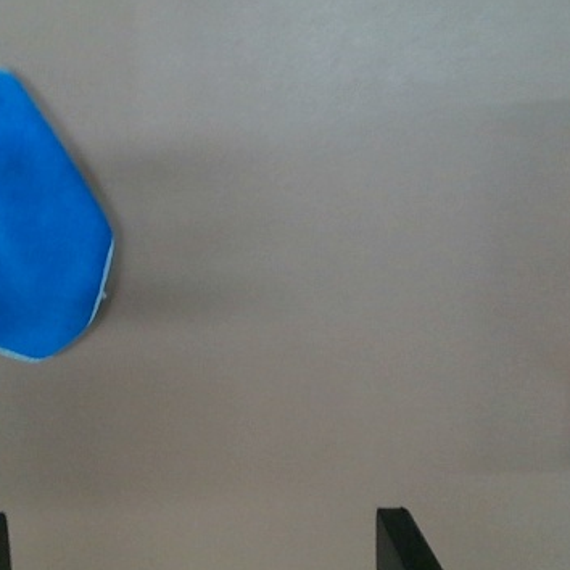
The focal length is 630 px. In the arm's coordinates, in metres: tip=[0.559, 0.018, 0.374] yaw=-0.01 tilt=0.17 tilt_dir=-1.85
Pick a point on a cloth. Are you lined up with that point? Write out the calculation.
Cloth: at (16, 240)
Spot straight below the gripper: (239, 239)
Gap right in the picture ≈ -0.181 m
Gap up in the picture ≈ 0.004 m
Picture right, in the arm's axes = (cos(yaw), sin(yaw)) = (cos(-0.01), sin(-0.01)) = (1.000, -0.010)
Picture up, in the arm's axes = (-sin(yaw), cos(yaw)) = (0.010, 1.000)
Move = gap right × picture right + gap up × picture up = -0.181 × (1.000, -0.010) + 0.004 × (0.010, 1.000) = (-0.181, 0.006) m
Target = tip + move = (0.559, 0.018) + (-0.181, 0.006) = (0.378, 0.024) m
Distance to move = √((-0.181)² + 0.006²) = 0.181 m
Lined up (within 0.02 m)? 0.181 ≥ 0.02, so no
